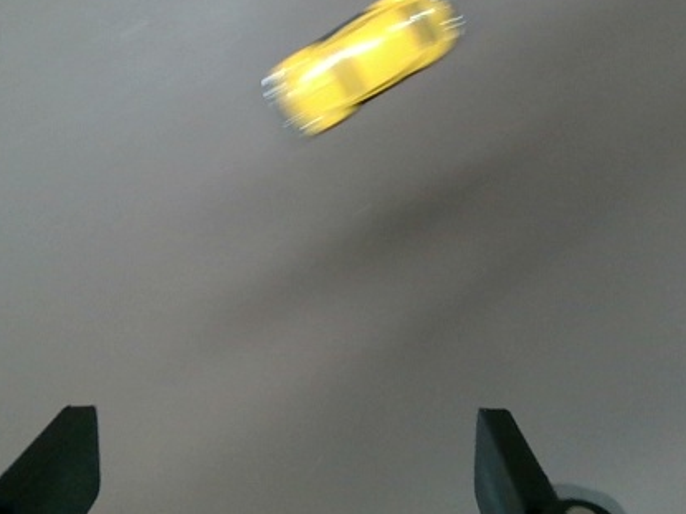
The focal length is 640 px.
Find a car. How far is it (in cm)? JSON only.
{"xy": [364, 60], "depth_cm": 36.5}
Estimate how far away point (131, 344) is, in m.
0.415
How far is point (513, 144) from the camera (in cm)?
40.5
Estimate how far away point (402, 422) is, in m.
0.438
